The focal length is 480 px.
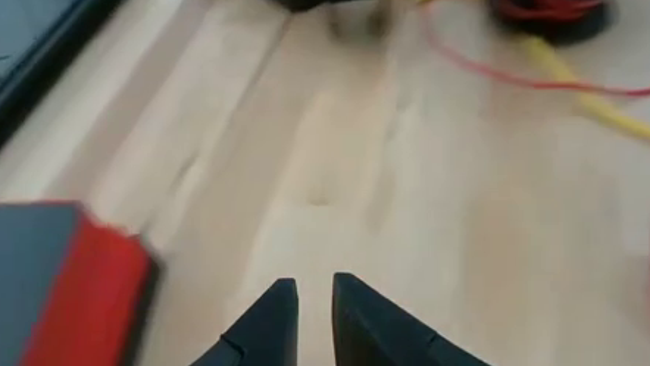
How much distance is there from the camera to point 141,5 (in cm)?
36.0

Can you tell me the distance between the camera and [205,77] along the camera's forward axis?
294 millimetres

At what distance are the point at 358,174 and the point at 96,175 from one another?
143 mm

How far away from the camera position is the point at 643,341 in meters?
0.172

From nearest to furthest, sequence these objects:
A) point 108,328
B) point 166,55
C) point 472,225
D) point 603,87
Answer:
point 108,328, point 472,225, point 603,87, point 166,55

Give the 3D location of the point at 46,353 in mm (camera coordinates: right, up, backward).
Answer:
(-89, -54, -140)

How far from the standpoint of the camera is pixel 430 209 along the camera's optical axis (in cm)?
21.6

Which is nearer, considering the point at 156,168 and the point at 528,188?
the point at 528,188

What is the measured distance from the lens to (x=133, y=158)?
25.8 cm

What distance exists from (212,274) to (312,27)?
0.590 ft

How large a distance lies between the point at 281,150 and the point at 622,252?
0.154 m

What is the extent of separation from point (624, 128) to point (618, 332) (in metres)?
0.101

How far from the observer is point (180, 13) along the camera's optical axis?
34.5 centimetres

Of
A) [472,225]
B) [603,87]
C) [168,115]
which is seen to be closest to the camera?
[472,225]

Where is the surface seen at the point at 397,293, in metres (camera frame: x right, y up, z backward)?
(0.029, -0.044, -0.192)

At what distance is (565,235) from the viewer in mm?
201

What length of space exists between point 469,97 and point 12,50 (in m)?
2.014

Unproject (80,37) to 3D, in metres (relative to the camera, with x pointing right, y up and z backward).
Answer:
(-0.176, 0.105, -0.331)

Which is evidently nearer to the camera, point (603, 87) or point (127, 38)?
point (603, 87)

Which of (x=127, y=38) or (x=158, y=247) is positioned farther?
(x=127, y=38)

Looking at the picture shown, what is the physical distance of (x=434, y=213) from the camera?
214mm

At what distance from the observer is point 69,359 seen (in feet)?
0.489

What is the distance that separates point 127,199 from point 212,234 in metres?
0.056
